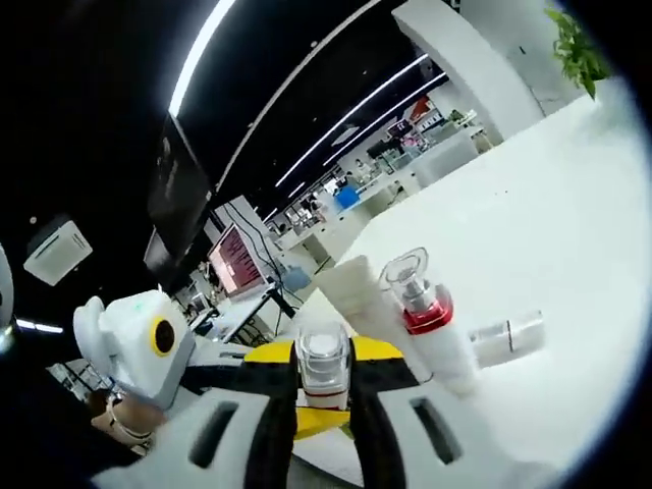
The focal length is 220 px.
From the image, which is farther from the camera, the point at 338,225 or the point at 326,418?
the point at 338,225

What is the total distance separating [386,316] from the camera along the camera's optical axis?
0.154 metres

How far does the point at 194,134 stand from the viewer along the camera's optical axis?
2.163 metres

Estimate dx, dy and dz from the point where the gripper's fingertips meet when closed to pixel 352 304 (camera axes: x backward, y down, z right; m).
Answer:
(-0.038, -0.008, 0.012)

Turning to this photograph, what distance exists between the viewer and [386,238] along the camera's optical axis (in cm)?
75.3

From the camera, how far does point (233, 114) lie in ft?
7.552

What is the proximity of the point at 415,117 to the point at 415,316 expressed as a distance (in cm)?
507.6

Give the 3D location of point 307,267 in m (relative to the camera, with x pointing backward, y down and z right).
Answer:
(-3.865, 0.420, -0.302)

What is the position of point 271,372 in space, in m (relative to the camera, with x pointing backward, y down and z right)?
(-0.073, 0.051, -0.021)

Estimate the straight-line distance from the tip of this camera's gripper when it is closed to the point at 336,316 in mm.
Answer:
392

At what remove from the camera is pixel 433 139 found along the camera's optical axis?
2.828 m

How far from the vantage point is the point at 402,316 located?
0.483 feet

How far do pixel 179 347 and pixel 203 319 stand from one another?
1.430 metres

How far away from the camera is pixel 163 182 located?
594 millimetres

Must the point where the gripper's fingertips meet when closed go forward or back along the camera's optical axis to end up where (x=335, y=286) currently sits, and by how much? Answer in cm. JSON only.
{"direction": "forward", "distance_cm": 4.1}

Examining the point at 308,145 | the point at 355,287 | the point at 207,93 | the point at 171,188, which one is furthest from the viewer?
the point at 308,145

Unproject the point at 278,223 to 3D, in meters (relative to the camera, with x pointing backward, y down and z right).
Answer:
(-4.787, -0.467, -1.025)

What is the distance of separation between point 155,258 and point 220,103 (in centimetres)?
193.3

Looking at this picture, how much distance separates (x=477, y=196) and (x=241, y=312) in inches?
31.21

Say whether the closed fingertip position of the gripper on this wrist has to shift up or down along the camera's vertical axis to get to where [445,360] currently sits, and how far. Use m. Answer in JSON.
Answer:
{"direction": "down", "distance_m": 0.037}

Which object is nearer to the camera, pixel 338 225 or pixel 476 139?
pixel 476 139

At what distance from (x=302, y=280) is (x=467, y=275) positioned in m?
3.425

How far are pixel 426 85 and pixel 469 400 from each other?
5.306 meters

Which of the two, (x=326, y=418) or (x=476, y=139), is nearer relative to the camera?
(x=326, y=418)

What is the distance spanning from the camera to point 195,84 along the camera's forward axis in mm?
1443

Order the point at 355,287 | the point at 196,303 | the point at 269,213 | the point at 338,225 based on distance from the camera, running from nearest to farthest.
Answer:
the point at 355,287
the point at 196,303
the point at 338,225
the point at 269,213

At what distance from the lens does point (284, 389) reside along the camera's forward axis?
62mm
